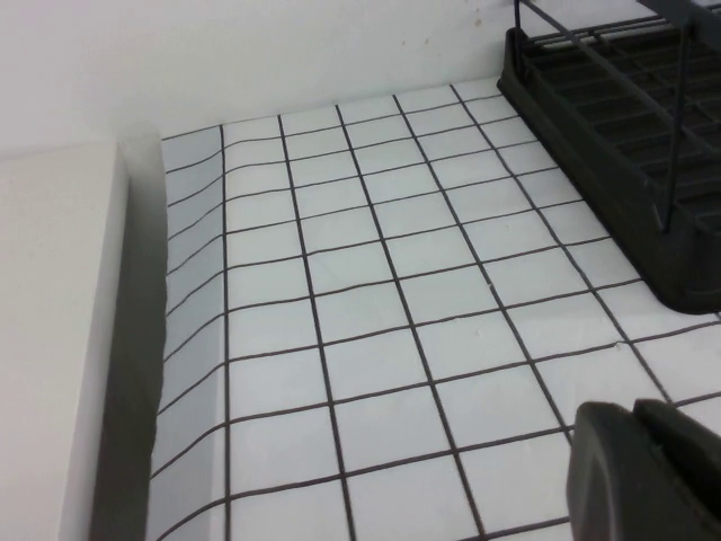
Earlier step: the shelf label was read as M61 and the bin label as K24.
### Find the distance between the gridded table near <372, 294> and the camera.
About 35.8 centimetres

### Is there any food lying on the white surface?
No, there isn't.

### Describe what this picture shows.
A white surface marked with a dark grid sits against a pale wall, with a black rack on the right, a white boxy object on the left and part of a dark gripper at the lower right.

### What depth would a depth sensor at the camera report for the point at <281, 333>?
About 34.1 centimetres

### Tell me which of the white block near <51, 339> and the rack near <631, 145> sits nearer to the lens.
The white block

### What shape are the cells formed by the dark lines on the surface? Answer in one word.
Rectangular

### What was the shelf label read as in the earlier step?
M61

